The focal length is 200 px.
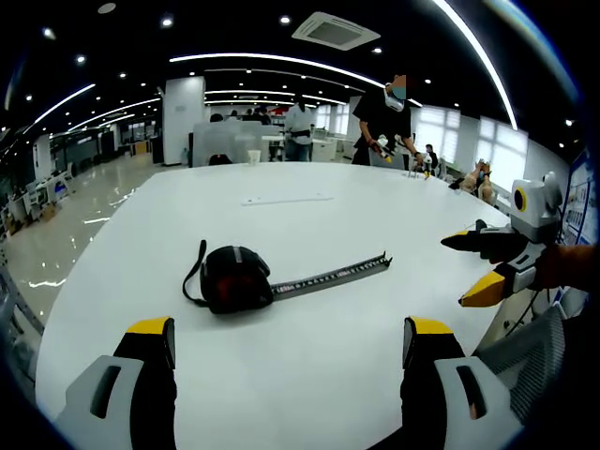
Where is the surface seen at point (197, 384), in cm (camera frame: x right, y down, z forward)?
(-10.7, 17.1, 14.6)

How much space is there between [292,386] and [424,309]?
234 mm

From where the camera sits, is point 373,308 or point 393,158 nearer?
point 373,308

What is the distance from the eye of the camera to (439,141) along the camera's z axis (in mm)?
4117

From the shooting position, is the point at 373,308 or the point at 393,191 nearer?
the point at 373,308

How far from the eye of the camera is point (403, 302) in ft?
0.887

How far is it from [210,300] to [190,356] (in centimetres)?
7.9

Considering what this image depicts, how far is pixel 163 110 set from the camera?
343.6 centimetres

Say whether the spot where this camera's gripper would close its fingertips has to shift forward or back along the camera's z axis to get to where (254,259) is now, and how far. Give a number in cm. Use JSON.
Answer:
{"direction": "forward", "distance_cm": 11.0}

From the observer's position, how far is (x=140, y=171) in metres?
3.515

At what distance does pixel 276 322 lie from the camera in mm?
238

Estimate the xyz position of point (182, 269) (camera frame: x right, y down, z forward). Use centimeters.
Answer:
(-19.8, 7.1, 30.3)

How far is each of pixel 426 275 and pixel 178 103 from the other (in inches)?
216.24

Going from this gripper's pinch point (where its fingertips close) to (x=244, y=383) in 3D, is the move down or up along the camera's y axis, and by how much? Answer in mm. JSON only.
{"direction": "down", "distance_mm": 108}

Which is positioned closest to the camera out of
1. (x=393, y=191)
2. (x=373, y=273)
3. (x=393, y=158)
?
(x=373, y=273)

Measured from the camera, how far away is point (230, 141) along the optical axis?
3.552 feet

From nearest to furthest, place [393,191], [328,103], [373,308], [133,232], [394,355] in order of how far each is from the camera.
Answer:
[394,355] → [373,308] → [133,232] → [393,191] → [328,103]

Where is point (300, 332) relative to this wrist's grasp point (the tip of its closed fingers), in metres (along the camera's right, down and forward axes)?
(0.003, 0.073, 0.112)

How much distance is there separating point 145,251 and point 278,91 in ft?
20.917

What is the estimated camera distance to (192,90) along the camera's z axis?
11.608 ft

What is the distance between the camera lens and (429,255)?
391mm

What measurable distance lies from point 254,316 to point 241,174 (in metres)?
0.731

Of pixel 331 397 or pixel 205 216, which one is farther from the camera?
pixel 205 216

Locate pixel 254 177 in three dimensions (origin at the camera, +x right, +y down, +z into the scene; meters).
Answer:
(-0.172, -0.217, 0.810)

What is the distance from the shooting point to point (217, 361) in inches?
7.02

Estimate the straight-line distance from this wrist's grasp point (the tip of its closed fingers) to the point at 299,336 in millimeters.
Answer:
131

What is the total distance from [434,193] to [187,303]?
1.250 m
